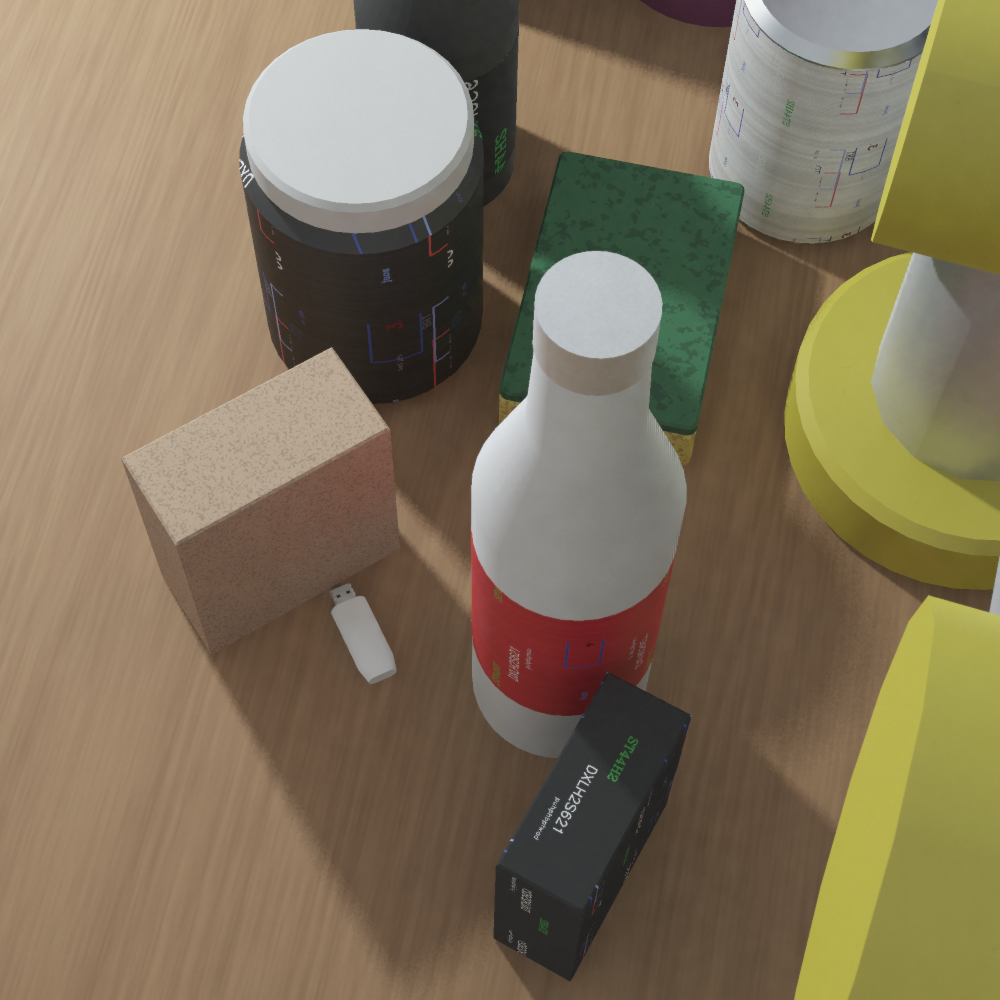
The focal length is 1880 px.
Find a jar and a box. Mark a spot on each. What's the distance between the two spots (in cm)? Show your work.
Jar: at (367, 208), depth: about 58.8 cm
Box: at (587, 825), depth: about 53.5 cm
Difference in the image plane: about 19.6 cm
Depth difference = 58.8 - 53.5 = 5.3 cm
Total distance = sqrt(difference in the image plane^2 + depth difference^2) = sqrt(19.6^2 + 5.3^2) = 20.3 cm
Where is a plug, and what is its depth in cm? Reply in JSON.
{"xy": [362, 634], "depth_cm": 64.4}
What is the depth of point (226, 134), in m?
0.751
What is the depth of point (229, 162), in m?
0.744
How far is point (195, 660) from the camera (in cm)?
64.7
